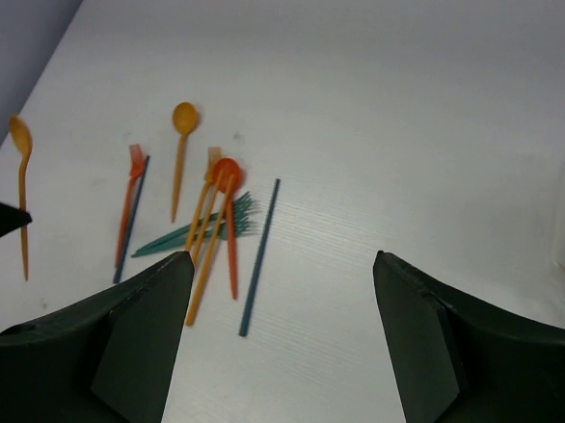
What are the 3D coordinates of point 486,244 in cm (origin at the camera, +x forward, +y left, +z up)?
(36.4, -19.6, -3.1)

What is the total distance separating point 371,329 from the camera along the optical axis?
0.374 metres

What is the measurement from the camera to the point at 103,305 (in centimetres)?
9.0

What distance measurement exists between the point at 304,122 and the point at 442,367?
0.422m

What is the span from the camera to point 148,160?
0.548 metres

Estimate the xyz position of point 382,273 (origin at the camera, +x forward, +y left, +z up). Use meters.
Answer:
(0.137, -0.036, -0.022)

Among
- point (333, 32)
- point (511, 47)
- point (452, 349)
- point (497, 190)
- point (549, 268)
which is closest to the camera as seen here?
point (452, 349)

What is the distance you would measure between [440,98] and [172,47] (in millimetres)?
428

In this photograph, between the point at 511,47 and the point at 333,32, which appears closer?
the point at 511,47

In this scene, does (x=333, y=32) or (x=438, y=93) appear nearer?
(x=438, y=93)

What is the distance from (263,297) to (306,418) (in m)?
0.127

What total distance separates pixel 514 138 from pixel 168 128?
44.3 centimetres

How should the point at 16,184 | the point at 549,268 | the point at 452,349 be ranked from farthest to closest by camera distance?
the point at 16,184 → the point at 549,268 → the point at 452,349

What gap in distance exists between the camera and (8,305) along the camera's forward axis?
1.792 feet

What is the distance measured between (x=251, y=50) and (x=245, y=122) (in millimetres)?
124

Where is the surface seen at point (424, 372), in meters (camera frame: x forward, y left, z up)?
(0.096, -0.036, -0.041)

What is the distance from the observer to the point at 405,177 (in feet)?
1.355

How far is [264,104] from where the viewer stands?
511 mm

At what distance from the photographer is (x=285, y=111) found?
0.496 metres

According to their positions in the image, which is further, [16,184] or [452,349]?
[16,184]

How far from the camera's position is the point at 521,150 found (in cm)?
38.2

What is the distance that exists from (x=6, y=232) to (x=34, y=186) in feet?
0.925

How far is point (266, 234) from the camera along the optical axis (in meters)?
0.445
